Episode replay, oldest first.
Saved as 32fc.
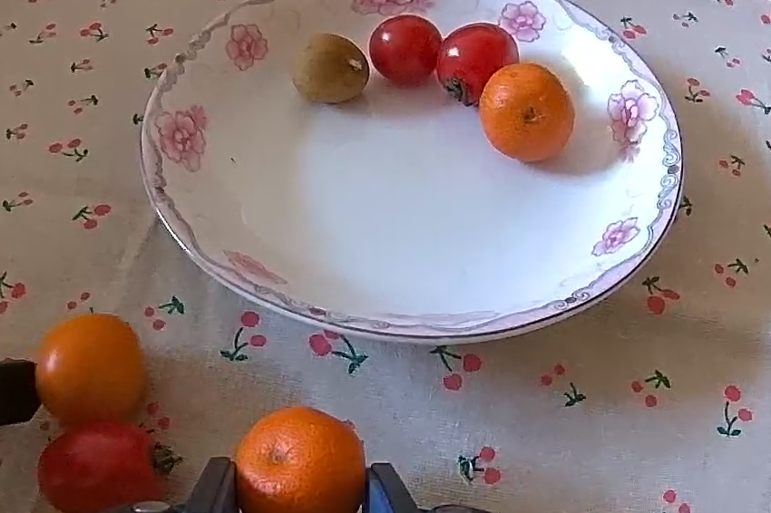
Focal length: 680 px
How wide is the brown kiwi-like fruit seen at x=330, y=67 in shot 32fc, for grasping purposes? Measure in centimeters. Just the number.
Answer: 2.7
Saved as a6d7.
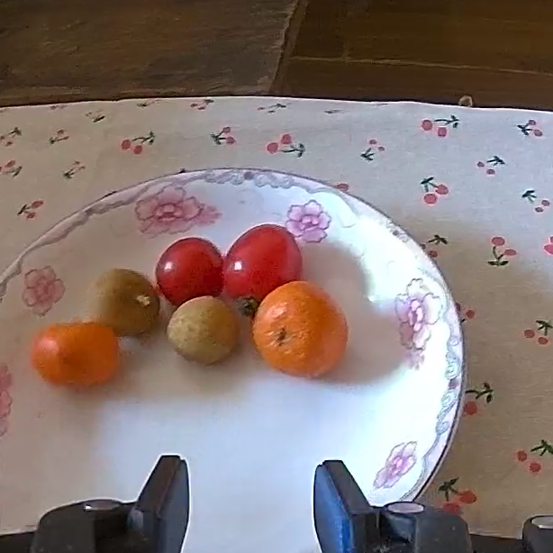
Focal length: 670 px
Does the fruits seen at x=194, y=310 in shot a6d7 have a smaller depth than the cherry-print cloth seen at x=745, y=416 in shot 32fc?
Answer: no
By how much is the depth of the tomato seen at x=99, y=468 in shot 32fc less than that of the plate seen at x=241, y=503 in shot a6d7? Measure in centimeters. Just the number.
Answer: 4.8
